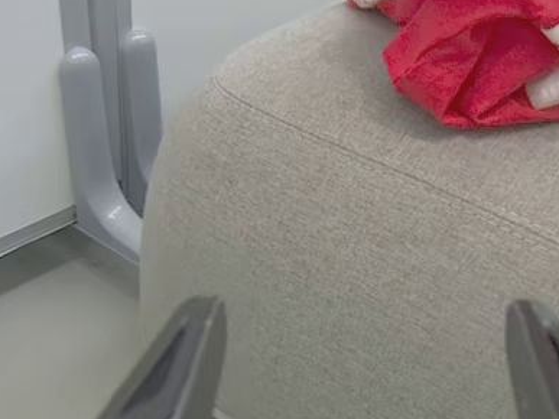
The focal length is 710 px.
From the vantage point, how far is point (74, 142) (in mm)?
738

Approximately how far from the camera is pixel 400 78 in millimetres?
375

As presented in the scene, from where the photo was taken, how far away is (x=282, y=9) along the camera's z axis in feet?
3.012

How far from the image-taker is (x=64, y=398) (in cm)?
66.3

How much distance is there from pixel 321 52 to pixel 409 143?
103 millimetres

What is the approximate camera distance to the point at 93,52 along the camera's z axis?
0.731m

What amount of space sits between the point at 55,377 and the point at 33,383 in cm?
2.0

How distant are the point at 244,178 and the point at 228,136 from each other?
3.0 cm

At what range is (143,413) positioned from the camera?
3.39 inches

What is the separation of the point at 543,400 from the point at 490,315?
0.842 feet

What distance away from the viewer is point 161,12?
30.61 inches

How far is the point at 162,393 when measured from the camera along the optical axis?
90 millimetres

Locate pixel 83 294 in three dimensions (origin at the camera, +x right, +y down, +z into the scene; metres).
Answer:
(-0.217, 0.094, 0.794)

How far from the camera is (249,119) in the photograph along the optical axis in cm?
43.3

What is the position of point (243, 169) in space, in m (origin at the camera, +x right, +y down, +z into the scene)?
(-0.020, -0.023, 0.424)

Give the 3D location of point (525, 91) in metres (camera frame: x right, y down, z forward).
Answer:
(0.132, -0.063, 0.376)

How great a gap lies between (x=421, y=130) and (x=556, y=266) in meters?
0.108
